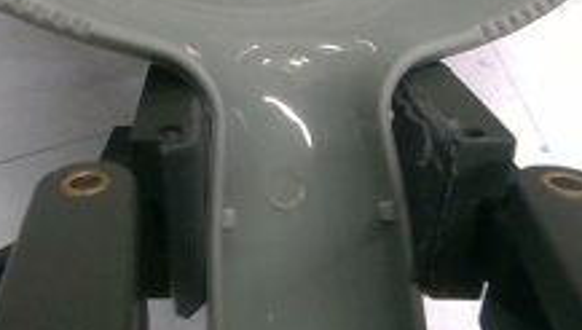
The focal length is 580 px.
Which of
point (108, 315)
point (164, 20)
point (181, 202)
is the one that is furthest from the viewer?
point (164, 20)

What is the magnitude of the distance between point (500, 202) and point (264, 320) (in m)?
0.038

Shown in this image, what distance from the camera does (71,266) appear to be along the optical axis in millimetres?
62

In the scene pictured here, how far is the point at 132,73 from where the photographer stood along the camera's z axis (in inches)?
6.00

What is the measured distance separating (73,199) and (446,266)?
54 mm

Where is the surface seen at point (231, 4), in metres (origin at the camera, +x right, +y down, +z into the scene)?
(-0.012, -0.033, 0.118)

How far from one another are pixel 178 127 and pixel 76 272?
0.094 ft

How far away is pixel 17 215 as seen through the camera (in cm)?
13.4

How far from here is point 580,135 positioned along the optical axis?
179 mm

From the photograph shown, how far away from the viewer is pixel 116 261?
0.063 meters

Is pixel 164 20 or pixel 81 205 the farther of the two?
pixel 164 20

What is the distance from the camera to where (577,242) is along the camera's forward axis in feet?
0.230

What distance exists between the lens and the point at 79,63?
15.0 centimetres

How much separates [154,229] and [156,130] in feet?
0.047

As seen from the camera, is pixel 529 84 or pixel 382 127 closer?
pixel 382 127

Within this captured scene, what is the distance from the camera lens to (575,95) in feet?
0.602

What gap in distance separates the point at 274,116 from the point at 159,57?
0.021m

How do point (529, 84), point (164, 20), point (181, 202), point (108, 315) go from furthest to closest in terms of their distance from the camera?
point (529, 84) > point (164, 20) > point (181, 202) > point (108, 315)

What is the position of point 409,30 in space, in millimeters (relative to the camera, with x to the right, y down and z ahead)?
(21, -25, 108)

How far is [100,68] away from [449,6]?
0.293ft

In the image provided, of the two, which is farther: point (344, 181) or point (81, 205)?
point (344, 181)

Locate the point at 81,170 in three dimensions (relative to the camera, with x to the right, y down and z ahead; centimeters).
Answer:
(-2.9, 0.1, 7.9)

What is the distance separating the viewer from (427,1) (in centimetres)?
11.6
